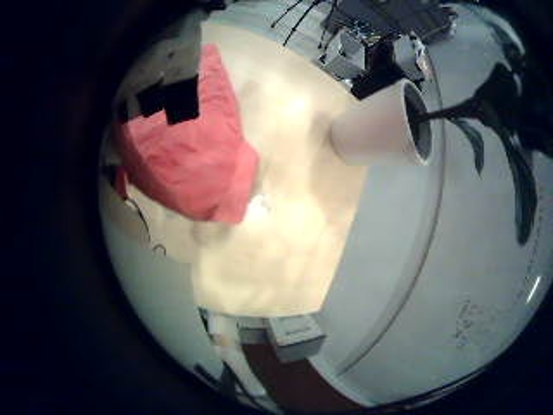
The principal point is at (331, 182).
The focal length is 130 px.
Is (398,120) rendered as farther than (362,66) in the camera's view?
No

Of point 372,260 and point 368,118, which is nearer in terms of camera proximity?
point 368,118

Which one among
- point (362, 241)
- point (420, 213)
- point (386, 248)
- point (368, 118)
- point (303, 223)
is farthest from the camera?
point (362, 241)

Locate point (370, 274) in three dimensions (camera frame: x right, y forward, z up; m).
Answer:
(0.242, 0.691, -0.574)

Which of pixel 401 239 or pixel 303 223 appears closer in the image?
pixel 303 223

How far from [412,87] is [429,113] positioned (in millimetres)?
81

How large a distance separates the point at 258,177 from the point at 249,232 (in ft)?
0.406

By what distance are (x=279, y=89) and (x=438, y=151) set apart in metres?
0.828

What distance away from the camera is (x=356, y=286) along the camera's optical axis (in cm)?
72.2

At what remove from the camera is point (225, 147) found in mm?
188

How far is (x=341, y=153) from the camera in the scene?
0.336 metres

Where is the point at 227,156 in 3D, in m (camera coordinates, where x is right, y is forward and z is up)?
(-0.184, 0.186, 0.046)

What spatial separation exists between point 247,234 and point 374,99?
390 mm

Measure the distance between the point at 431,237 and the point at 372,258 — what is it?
0.375m

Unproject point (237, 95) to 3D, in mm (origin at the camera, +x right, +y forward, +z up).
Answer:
(-207, 208, 190)

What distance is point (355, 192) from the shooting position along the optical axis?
408 mm

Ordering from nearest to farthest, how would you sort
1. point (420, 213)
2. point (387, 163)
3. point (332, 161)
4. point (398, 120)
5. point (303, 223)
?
point (398, 120) < point (387, 163) < point (303, 223) < point (332, 161) < point (420, 213)

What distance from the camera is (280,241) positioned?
11.18 inches

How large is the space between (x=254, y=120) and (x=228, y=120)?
2.26 inches

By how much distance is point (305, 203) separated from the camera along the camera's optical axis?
315mm

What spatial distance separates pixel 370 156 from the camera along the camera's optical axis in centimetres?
27.6

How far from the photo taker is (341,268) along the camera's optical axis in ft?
2.831

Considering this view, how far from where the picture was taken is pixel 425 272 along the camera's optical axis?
0.471m
